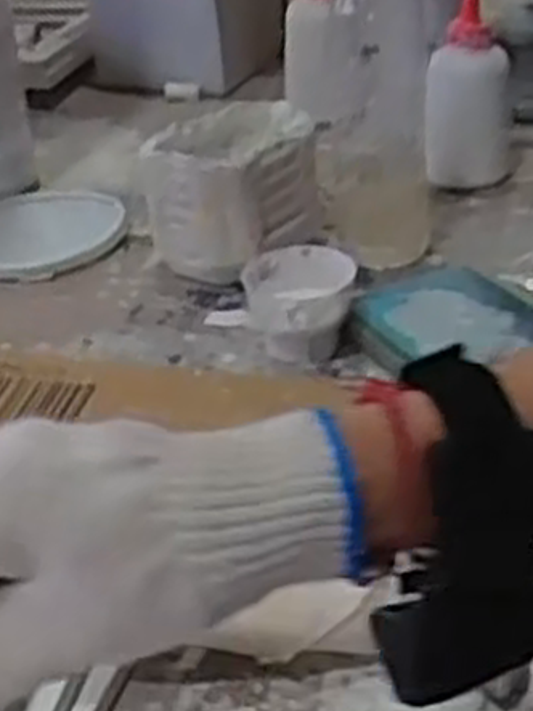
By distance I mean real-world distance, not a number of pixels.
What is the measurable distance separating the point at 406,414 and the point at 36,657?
0.386ft

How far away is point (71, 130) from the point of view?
1.096 meters

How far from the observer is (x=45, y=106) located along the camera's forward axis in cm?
111.1

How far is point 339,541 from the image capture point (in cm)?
33.9

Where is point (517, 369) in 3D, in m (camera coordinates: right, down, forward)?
(0.072, 0.004, 0.375)

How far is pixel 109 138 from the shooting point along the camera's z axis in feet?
3.569

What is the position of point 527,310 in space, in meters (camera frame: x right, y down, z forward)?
(0.152, -0.026, 0.762)

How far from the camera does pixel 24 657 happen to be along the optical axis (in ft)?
1.073

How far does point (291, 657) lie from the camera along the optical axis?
0.513 m

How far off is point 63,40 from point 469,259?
541 mm

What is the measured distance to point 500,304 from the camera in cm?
76.7

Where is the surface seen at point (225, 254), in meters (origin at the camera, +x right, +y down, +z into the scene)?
(-0.026, -0.063, 0.823)

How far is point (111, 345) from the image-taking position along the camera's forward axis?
0.767 metres

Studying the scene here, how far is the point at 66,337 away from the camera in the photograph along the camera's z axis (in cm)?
78.4

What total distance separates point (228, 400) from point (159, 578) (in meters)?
0.376
